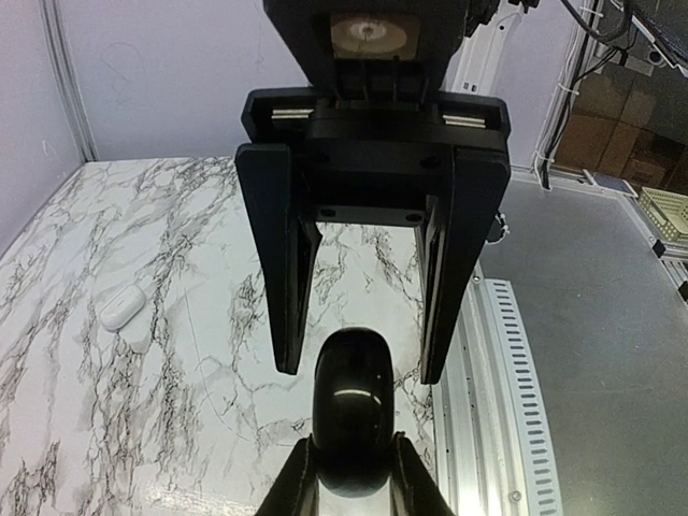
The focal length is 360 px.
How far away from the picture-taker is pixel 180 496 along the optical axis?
25.4cm

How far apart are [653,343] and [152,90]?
0.982 metres

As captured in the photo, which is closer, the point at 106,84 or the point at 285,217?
the point at 285,217

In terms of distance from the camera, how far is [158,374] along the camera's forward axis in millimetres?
337

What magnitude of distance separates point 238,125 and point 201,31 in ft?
0.668

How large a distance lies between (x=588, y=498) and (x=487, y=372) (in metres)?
0.182

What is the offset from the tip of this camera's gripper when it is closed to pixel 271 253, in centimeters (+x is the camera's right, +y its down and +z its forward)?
(-2.7, -5.7, 2.4)

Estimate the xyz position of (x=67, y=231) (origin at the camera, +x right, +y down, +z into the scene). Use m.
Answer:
(-0.481, -0.057, 0.485)

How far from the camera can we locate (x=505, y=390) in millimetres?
347

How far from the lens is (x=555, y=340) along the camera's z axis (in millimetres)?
396

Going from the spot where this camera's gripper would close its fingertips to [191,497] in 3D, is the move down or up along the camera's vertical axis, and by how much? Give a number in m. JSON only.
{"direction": "down", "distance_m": 0.151}

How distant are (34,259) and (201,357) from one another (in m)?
0.381

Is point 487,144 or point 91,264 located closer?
point 487,144

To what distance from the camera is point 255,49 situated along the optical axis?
556 mm

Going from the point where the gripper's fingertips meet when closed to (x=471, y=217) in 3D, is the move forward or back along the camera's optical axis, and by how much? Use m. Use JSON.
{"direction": "forward", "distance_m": 0.019}

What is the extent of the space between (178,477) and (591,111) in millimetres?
2864

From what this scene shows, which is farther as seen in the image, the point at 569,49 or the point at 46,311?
the point at 569,49

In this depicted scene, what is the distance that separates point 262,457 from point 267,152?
27.9 cm

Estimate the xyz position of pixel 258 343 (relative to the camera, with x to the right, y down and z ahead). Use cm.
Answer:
(-9.8, 8.3, 37.5)

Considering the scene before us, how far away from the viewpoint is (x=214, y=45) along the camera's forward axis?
1.794ft

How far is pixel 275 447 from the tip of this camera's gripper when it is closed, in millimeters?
244

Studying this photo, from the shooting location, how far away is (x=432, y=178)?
0.127 m

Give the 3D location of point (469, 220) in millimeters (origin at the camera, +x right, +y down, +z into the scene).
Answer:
(38, -14, 112)

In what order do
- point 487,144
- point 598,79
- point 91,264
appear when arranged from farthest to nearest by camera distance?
point 598,79 → point 91,264 → point 487,144

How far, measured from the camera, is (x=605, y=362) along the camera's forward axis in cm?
37.2

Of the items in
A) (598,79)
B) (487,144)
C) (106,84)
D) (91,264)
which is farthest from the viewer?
(598,79)

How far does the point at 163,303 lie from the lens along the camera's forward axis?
402 millimetres
